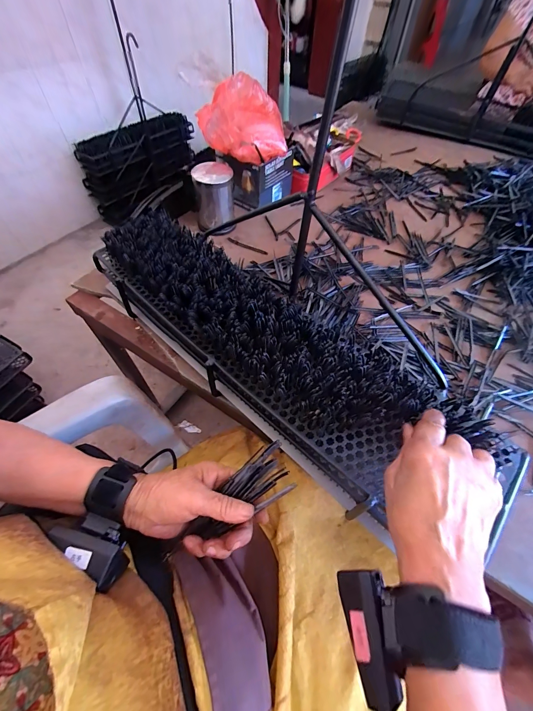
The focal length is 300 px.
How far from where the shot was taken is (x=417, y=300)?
1.830ft

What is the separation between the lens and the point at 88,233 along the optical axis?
1.456 metres

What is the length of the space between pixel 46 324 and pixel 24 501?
3.614ft

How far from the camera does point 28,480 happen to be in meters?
0.256

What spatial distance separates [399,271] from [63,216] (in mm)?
1558

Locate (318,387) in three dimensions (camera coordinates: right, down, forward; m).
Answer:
(0.051, 0.031, 0.295)

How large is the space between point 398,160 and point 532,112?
1.245 ft

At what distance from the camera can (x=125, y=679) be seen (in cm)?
19.8

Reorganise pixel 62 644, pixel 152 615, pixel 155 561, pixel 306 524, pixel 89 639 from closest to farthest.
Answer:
pixel 62 644
pixel 89 639
pixel 152 615
pixel 155 561
pixel 306 524

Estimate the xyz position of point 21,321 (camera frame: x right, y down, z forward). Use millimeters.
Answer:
(-950, -131, 1155)

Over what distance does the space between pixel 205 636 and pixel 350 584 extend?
13.3 cm

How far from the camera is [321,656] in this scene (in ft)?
0.976

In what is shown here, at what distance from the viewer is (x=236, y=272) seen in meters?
0.405

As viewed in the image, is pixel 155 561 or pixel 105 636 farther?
pixel 155 561

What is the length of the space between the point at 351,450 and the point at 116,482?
0.221 metres

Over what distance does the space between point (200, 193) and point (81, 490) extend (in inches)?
22.59

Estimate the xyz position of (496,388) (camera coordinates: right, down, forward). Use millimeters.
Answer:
(347, 49, 449)

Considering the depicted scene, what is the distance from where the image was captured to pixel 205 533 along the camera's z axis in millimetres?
284

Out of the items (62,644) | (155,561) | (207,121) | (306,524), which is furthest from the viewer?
(207,121)

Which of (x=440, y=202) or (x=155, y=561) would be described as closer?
(x=155, y=561)

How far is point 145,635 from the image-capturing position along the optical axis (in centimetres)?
22.3

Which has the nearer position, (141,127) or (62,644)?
(62,644)

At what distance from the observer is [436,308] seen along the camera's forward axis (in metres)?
0.546
